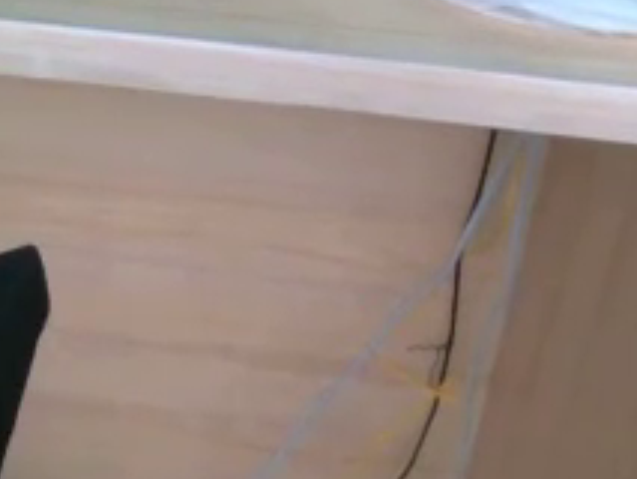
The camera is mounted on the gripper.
- Is pixel (581, 291) nearer to the camera than pixel (432, 154), or the other way round?
- Should be pixel (581, 291).
- camera to pixel (312, 7) distance pls
- 30.5 centimetres.
- Next, the distance between pixel (124, 4) and pixel (432, 154).
- That's roughly 60.8 centimetres.
- More than 13 centimetres between the camera and pixel (124, 4)? Return a boolean.
- True
- Pixel (55, 55) nearer to the lens than pixel (369, 157)? Return a boolean.
- True
- Pixel (267, 258) is less than 180 centimetres from camera, true? Return a boolean.
- True
